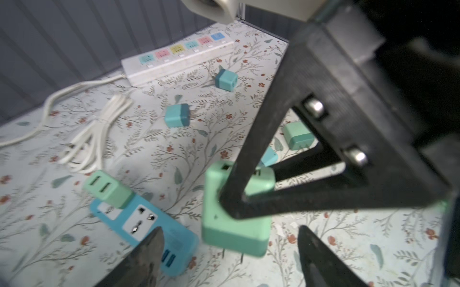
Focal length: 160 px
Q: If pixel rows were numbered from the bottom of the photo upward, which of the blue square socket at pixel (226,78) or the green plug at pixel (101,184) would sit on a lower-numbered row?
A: the green plug
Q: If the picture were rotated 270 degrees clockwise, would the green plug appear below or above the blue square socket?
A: below
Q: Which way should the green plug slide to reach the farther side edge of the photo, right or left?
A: right
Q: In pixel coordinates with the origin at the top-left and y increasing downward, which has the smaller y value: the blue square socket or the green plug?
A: the blue square socket
